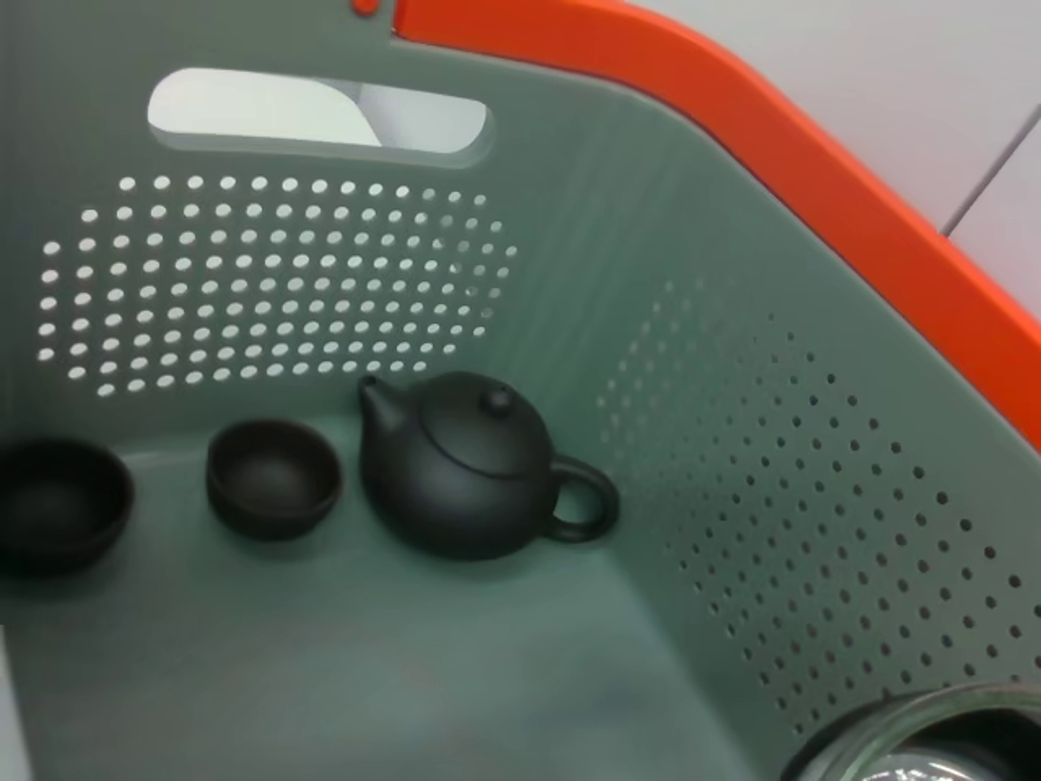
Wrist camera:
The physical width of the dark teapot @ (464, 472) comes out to 3.5 inches.
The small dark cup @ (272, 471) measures 1.8 inches across.
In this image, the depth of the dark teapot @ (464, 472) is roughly 14.1 inches.
